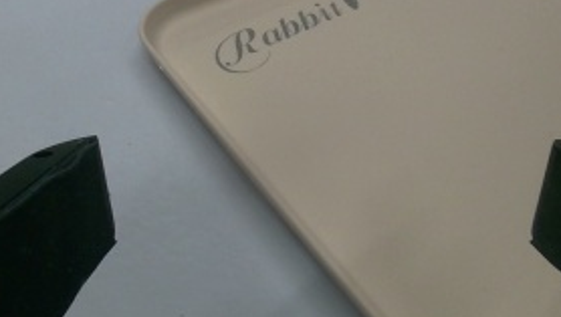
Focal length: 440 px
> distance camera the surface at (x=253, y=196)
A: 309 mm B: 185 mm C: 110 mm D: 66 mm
B
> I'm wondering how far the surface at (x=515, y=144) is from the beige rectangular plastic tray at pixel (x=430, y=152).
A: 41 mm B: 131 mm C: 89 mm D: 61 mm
A
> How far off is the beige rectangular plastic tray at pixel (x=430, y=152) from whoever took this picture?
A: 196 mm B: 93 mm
A
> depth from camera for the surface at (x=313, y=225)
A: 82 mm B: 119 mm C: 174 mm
C
